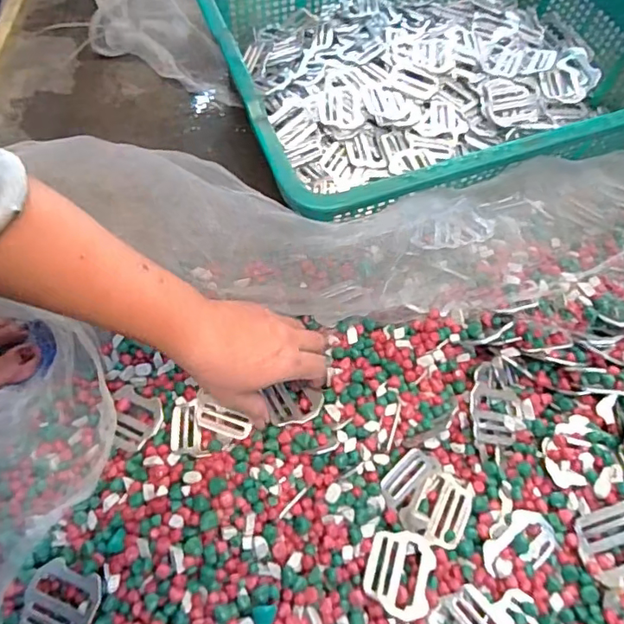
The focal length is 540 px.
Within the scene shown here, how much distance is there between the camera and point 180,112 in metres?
0.656

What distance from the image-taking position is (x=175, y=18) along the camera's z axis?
0.734 m

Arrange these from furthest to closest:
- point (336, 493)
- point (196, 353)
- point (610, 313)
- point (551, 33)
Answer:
point (551, 33) > point (610, 313) > point (336, 493) > point (196, 353)

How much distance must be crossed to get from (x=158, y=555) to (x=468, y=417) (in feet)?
0.877

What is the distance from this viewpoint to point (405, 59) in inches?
24.30

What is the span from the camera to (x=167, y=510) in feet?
1.369

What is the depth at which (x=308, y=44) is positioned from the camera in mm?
646

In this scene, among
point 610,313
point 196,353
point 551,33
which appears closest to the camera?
point 196,353

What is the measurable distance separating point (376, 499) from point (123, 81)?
0.592 meters

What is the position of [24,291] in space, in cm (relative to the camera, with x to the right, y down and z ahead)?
(-17.3, -1.3, 32.2)

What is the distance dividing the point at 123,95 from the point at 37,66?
116 mm

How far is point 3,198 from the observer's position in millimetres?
289

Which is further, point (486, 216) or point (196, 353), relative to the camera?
point (486, 216)

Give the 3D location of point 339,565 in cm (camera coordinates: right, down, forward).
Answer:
(2.0, 18.8, 42.2)

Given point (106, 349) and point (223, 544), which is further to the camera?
point (106, 349)

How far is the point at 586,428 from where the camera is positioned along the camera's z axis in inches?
18.13

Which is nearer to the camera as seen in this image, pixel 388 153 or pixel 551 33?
pixel 388 153

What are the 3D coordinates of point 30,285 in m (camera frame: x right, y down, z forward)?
(-0.168, -0.016, 0.319)

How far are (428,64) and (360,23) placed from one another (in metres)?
0.111

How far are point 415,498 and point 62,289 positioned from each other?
1.054 ft

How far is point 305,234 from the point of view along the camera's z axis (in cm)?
46.4

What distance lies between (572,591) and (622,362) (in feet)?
0.612

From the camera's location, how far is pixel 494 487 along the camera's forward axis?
45.7 cm
